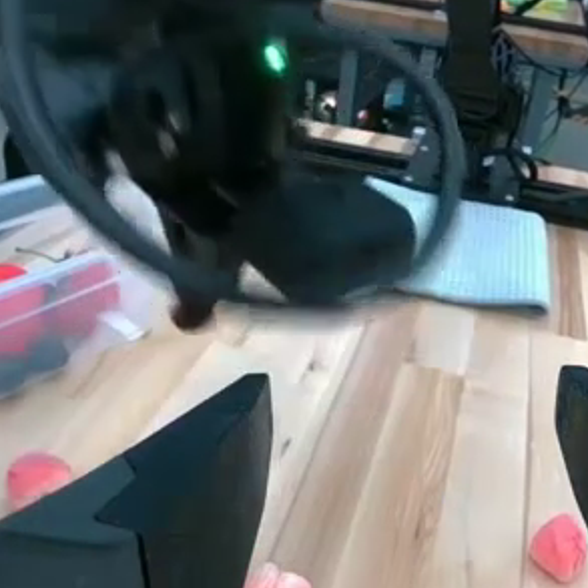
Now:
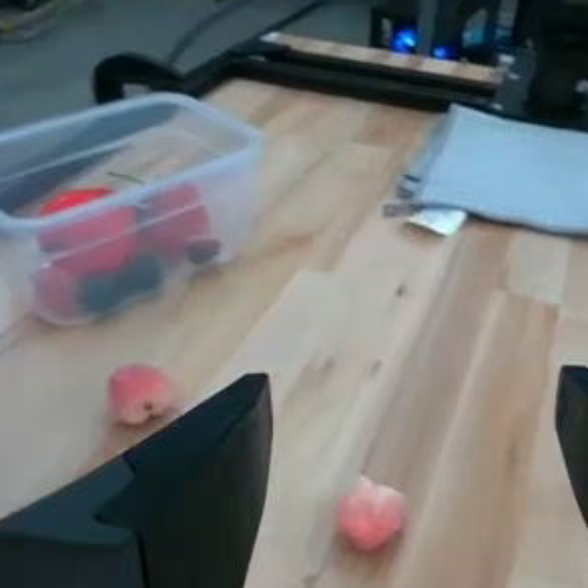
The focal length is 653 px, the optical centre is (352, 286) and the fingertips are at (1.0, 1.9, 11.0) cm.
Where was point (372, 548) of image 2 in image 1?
out of view
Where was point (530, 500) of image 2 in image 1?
[434, 577]
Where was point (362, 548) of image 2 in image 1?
out of view
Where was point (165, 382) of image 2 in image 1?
[65, 470]
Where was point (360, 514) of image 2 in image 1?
out of view
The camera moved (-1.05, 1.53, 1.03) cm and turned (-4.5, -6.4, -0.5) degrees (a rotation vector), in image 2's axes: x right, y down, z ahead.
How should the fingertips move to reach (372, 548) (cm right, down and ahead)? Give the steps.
Same point in image 1: out of view, so can't triangulate
Depth ≈ 27.7 cm
Right of the camera = (x - centre x) · depth / focal length = (372 - 352) · 27.7 / 653 = 0.8 cm
Down from the camera = (y - centre y) · depth / focal length = (548 - 286) · 27.7 / 653 = 11.1 cm
From the fingertips = (right, down, depth) - fingertips = (0.8, 11.1, 27.7) - (1.0, 1.9, 11.0) = (-0.2, 9.2, 16.7) cm
Between the fingers? no
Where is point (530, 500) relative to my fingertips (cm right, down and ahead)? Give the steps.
Same point in image 1: (434, 577)
Lens distortion: small
Without the rotation = (434, 577) rotated by (4.5, 6.4, 0.5) degrees = (503, 524)
Shift in x = 503 - 530 = -27 px
Pixels from centre = 503 - 352 = 151 px
Depth = (focal length · move right - pixels from centre · move ahead) / shift = (653 · (-1.05) - 151 · 1.03) / (-27) = (-685.65 - 155.53) / (-27) = -841.18 / (-27) = 31.2 cm
Right of the camera = (x - centre x) · depth / focal length = (530 - 352) · 31.2 / 653 = 8.5 cm
Down from the camera = (y - centre y) · depth / focal length = (500 - 286) · 31.2 / 653 = 10.2 cm
From the fingertips = (right, down, depth) - fingertips = (8.5, 10.2, 31.2) - (1.0, 1.9, 11.0) = (7.5, 8.3, 20.2) cm
Between the fingers? no
